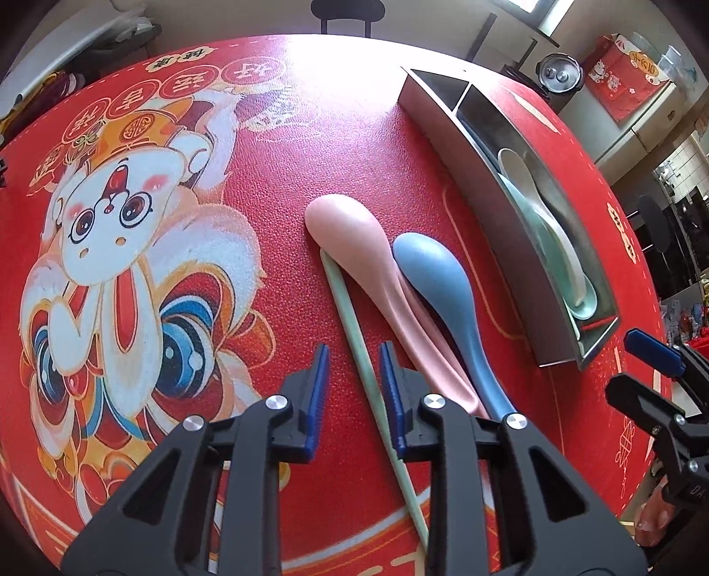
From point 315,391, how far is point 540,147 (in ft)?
1.351

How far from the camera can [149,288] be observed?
12.0 cm

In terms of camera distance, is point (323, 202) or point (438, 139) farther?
point (438, 139)

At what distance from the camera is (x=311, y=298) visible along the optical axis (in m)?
0.140

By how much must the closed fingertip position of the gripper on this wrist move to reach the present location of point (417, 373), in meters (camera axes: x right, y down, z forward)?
(0.024, -0.001, -0.032)

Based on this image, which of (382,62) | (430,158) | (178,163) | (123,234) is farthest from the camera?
(382,62)

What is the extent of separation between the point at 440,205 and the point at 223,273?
15.0cm

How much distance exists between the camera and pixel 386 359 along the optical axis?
0.354ft

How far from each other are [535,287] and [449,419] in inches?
4.78

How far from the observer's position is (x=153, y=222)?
0.133 meters

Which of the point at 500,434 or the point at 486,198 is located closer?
the point at 500,434

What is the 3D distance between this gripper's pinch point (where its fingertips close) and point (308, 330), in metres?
0.026

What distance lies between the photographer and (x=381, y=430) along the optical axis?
121 millimetres

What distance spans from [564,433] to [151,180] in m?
0.358

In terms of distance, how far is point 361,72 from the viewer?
24.3 centimetres

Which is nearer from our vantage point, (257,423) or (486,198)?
(257,423)

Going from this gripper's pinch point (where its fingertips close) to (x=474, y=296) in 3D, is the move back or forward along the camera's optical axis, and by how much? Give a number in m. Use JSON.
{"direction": "forward", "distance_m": 0.032}

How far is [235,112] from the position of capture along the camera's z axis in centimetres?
18.0

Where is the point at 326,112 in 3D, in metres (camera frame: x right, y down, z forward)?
(-0.024, -0.147, 0.199)

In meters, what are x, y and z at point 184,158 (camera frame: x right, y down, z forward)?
(-0.123, -0.091, 0.154)

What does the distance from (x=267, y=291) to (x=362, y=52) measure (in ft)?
1.150

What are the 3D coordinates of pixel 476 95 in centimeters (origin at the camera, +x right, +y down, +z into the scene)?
(13.1, -20.4, 22.0)

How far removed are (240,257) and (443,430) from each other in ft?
0.415

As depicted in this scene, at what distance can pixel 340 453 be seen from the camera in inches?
4.49

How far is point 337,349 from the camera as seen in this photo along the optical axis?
0.133 m

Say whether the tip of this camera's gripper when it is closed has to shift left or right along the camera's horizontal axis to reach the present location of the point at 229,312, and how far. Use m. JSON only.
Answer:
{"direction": "left", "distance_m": 0.063}

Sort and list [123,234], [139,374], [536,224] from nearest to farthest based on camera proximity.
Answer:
1. [139,374]
2. [123,234]
3. [536,224]
